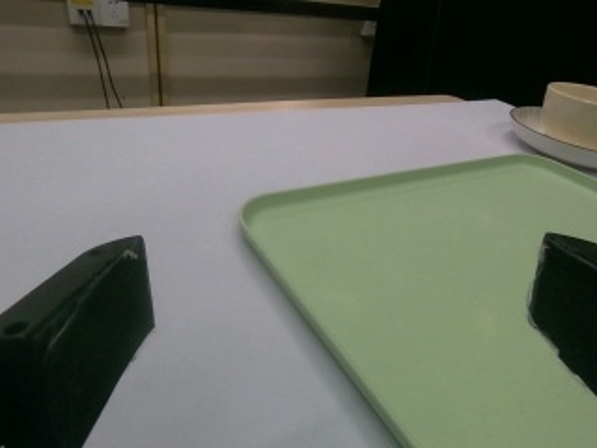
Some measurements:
Relative to the camera, the point at (349, 409) sits at a depth of 180 mm.
The range from the camera to the point at (374, 372) is 195 mm.
The photo places the point at (372, 372) at a depth of 195 mm.
The straight-line distance between the point at (271, 400) and the point at (374, 372) is 52 mm.
The distance between the camera and the point at (15, 172) comes out to 320 mm.
From the lens, the point at (564, 185) is about 419 mm away.
